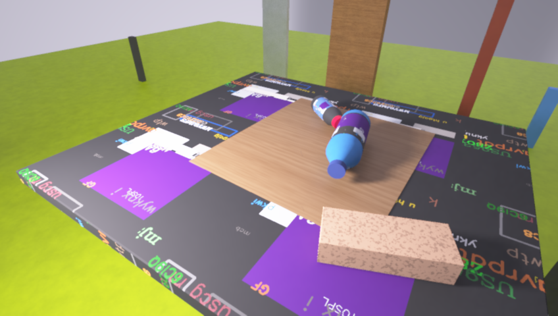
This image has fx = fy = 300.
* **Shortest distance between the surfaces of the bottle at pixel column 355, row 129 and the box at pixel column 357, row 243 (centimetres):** 9.3
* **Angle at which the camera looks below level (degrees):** 33
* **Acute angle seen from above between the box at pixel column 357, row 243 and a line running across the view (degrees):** 11
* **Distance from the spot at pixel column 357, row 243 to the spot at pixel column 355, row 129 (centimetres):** 25.6
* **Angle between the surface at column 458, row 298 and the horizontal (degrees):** 0
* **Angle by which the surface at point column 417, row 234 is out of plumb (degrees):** 90
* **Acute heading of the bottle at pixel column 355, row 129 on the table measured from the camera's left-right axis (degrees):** 69
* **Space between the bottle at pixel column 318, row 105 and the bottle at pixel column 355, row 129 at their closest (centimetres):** 0.5
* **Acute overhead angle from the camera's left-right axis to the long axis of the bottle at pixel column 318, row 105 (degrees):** 73
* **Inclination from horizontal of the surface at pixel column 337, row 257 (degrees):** 90
